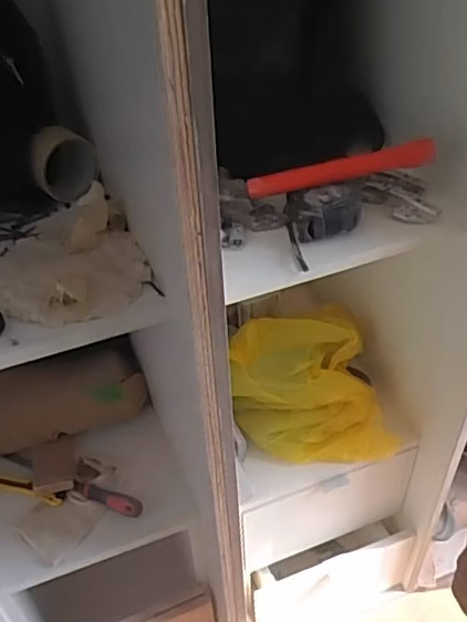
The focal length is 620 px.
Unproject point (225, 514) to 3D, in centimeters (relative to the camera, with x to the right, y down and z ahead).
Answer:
(-1.1, 26.7, 78.6)

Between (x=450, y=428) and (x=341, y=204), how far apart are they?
0.528 meters

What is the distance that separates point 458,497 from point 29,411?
0.884 meters

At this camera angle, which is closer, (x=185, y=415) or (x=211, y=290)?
(x=211, y=290)

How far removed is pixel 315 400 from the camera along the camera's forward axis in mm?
1015

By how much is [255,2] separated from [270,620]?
3.625 feet

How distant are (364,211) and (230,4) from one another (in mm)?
308

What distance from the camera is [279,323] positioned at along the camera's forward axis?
1028 mm

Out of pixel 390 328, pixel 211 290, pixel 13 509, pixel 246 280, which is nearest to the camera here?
pixel 211 290

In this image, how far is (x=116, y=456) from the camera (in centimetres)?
101.1

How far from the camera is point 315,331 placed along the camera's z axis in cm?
102.2

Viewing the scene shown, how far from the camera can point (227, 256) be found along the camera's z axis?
728mm

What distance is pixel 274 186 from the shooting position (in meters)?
0.763

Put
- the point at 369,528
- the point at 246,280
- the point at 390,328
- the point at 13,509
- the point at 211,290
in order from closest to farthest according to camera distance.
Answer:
the point at 211,290 < the point at 246,280 < the point at 13,509 < the point at 390,328 < the point at 369,528

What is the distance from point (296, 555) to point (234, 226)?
0.713 meters

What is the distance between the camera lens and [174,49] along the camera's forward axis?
0.441m

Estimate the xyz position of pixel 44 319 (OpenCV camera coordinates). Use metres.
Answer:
(-0.201, 0.010, 0.649)

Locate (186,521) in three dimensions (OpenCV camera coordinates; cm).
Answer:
(-7.3, 32.9, 93.0)

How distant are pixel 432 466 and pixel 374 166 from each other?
600mm

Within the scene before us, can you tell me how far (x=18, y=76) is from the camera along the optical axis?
2.514ft

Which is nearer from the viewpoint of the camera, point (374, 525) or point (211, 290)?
point (211, 290)

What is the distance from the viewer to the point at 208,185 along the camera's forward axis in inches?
20.29
